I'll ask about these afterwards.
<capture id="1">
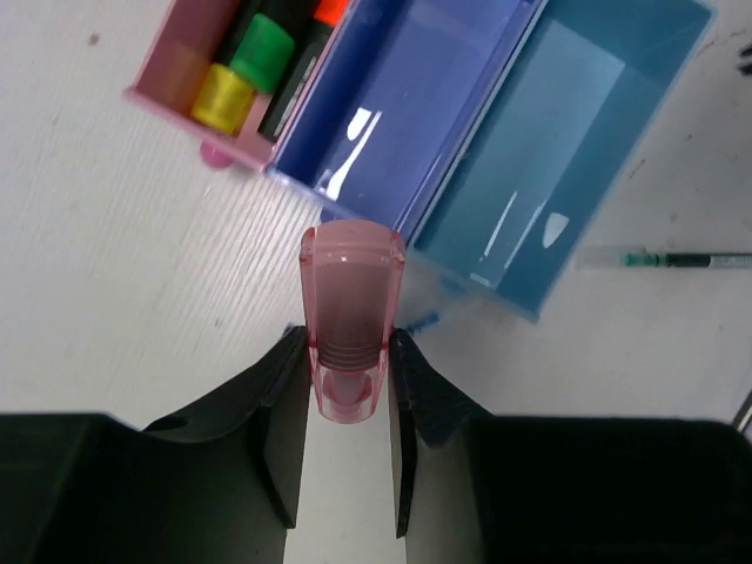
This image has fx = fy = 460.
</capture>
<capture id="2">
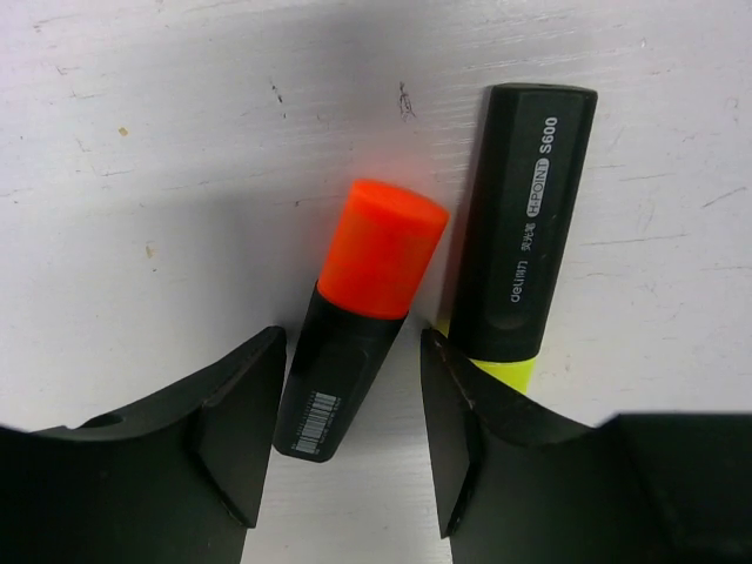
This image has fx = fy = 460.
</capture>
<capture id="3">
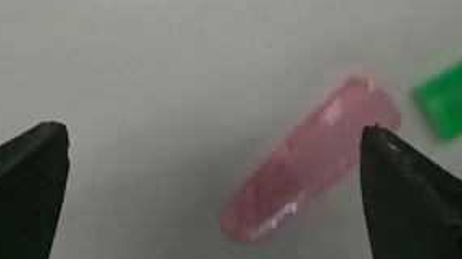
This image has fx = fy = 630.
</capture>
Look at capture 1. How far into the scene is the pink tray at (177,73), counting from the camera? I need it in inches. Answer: 9.4in
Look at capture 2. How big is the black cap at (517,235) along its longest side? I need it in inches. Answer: 2.9in
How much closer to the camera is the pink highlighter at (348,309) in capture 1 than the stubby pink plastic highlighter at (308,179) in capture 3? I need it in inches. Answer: 4.8in
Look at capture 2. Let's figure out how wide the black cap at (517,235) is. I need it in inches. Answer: 1.0in
